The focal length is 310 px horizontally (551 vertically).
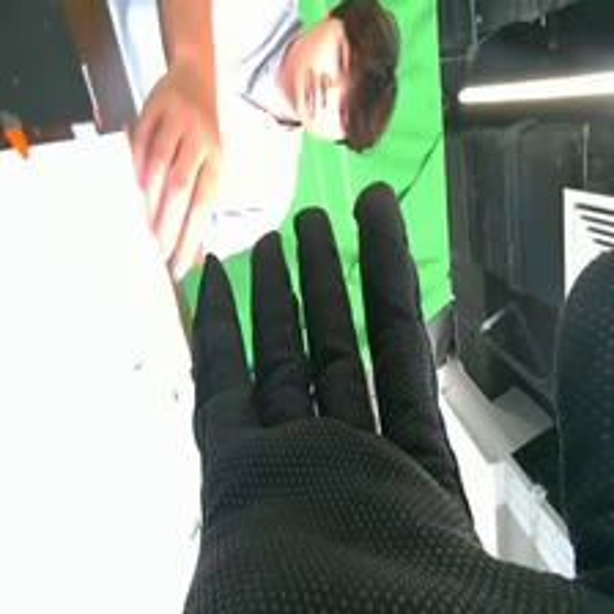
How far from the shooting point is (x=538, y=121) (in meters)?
1.853

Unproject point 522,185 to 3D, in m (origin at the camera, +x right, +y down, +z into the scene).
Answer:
(1.376, -0.437, 1.993)

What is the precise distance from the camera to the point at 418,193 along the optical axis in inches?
57.19

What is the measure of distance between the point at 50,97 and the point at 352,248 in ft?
4.028

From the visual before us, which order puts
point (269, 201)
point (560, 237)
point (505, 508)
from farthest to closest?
point (505, 508) > point (560, 237) > point (269, 201)

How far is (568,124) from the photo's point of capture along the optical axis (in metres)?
1.693

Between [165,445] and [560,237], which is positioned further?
[560,237]

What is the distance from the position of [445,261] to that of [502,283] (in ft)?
4.214

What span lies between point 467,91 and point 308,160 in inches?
58.24

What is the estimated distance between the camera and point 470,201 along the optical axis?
7.941 feet

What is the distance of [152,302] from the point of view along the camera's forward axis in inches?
14.36

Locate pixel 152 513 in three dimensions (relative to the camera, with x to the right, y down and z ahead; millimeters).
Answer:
(-141, 105, 274)

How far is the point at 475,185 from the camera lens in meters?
2.337

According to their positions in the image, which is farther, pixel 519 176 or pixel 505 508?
pixel 505 508

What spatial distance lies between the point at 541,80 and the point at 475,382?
75.97 inches

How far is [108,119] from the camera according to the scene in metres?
0.349

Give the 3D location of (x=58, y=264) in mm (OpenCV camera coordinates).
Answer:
(-182, -16, 223)

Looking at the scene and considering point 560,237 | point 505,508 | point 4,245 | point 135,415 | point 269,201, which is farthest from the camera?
point 505,508

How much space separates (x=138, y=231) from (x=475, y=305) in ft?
9.154

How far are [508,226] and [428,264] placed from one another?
3.318ft

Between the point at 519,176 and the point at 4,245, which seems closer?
the point at 4,245

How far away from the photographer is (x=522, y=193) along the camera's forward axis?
2.006 metres

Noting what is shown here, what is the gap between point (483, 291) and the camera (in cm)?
252.6
